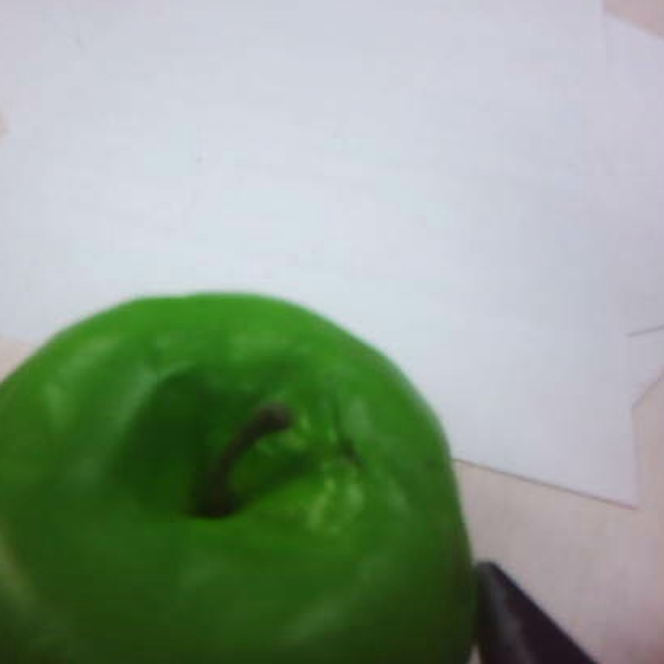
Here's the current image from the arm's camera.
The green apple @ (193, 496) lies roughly 10 mm from the fingertips.
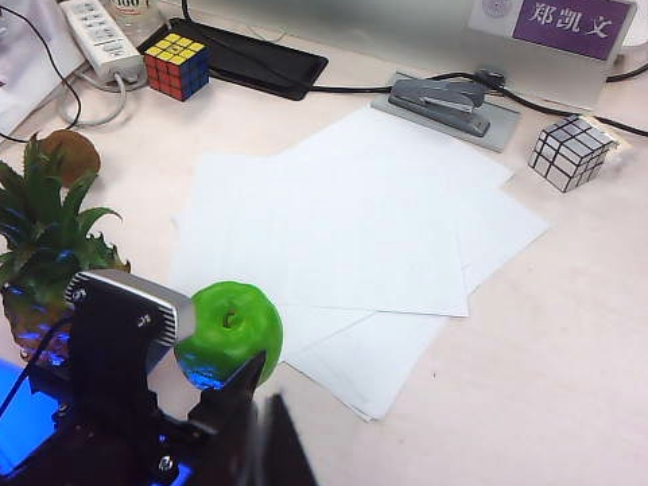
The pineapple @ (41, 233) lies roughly 363 mm from the fingertips.
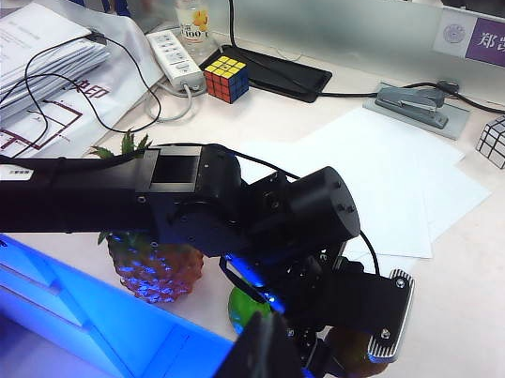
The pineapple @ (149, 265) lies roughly 413 mm from the fingertips.
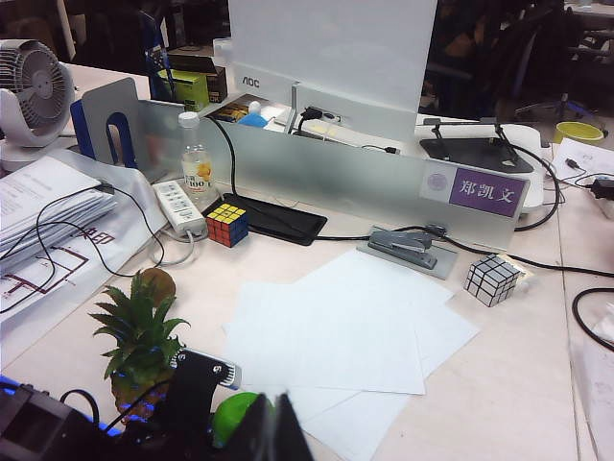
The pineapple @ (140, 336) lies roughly 404 mm from the fingertips.
